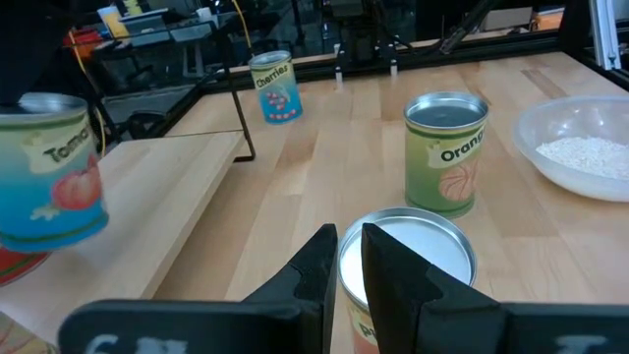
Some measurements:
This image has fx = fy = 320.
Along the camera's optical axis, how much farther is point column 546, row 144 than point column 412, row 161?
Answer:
Roughly 5.8cm.
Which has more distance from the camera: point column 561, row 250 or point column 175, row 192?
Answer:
Looks like point column 175, row 192.
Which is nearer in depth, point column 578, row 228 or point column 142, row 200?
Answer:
Point column 578, row 228, it seems.
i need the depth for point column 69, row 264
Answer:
26.9cm from the camera.
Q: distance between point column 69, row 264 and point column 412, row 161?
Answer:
Approximately 31.0cm.
